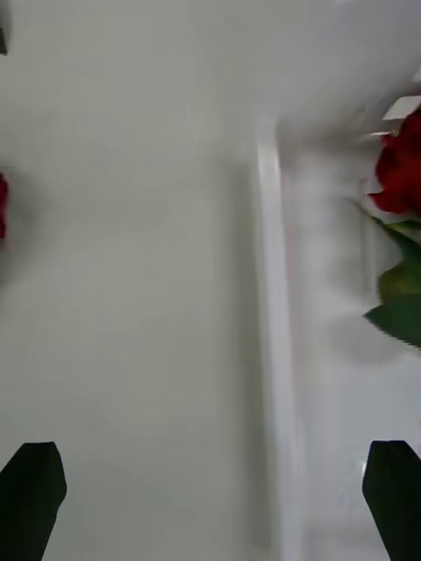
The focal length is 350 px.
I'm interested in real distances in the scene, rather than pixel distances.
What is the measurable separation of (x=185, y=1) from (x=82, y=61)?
0.085 meters

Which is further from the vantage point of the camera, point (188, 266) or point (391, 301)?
point (188, 266)

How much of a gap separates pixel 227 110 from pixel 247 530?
303mm

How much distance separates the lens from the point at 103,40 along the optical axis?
24.8 centimetres

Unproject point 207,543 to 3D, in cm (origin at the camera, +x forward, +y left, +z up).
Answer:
(25.3, -0.1, -19.5)

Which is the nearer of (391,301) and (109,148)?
(391,301)

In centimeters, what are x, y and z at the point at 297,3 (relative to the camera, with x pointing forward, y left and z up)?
(23.3, -6.3, 19.1)

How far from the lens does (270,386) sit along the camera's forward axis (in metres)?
0.244

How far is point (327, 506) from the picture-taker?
0.238 metres

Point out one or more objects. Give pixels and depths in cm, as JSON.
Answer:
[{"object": "red flower", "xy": [399, 175], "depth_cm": 21.3}]

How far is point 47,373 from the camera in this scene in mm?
261

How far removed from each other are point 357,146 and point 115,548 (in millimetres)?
342

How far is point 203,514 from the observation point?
25.3 cm

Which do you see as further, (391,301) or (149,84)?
(149,84)

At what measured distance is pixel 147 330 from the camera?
252 mm

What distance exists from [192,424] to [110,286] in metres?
0.118

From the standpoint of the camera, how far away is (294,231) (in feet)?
0.777

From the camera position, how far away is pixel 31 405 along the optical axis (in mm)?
264
